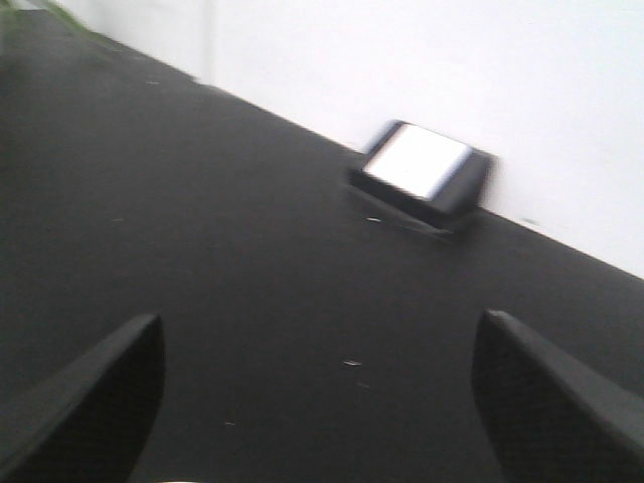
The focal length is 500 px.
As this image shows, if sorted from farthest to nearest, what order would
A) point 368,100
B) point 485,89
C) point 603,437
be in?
1. point 368,100
2. point 485,89
3. point 603,437

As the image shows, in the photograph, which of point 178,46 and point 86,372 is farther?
point 178,46

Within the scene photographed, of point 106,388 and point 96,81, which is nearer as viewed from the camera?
point 106,388

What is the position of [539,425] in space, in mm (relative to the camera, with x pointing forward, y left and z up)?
(88, -38, -35)

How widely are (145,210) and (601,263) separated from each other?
489mm

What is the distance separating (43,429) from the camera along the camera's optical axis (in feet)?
0.235

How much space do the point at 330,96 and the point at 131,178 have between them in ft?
0.999

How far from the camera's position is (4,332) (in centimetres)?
37.8

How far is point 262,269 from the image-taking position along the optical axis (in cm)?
47.0

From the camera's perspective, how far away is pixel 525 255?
1.725ft

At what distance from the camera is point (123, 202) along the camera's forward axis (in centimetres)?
55.0

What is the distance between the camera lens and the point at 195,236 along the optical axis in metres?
0.507

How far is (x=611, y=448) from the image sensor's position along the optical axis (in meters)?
0.069

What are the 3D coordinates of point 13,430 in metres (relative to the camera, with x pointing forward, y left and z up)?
(0.071, 0.044, -0.029)

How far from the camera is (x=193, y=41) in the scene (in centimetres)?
92.1

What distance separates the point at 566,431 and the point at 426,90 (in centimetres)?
57.3

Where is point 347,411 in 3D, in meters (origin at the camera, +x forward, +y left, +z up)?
(0.344, -0.018, -0.129)

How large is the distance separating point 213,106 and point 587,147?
0.564m

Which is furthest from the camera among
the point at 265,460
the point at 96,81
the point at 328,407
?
the point at 96,81

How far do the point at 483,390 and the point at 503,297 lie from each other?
37.7 centimetres

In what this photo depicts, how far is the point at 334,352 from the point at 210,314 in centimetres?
10.8

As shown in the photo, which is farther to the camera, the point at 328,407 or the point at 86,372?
the point at 328,407

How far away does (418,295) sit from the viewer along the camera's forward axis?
1.497ft
